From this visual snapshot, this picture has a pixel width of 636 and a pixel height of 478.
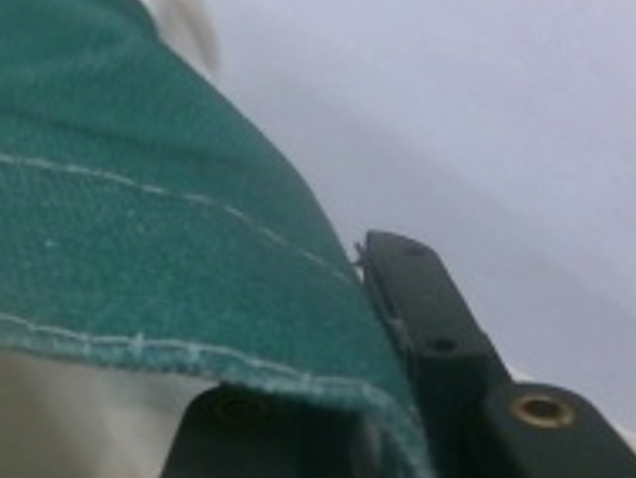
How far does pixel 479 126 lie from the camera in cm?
21.6

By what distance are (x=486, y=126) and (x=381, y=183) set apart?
0.121 feet

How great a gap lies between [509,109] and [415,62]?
3.3 centimetres

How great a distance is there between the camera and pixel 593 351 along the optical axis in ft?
0.58

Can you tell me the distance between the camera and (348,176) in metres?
0.21

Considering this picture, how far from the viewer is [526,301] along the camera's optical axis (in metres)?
0.18

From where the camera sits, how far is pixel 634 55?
9.03 inches

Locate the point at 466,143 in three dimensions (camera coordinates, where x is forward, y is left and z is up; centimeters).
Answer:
(21.3, -4.2, 2.8)

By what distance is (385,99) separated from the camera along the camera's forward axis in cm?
22.4

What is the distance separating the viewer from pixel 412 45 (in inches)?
9.28

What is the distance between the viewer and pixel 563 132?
0.702 feet

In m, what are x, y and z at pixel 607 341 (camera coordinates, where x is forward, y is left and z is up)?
(0.178, -0.069, -0.025)

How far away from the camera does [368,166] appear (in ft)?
0.69

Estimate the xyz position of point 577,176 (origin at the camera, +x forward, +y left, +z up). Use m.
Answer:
(0.205, -0.071, 0.017)
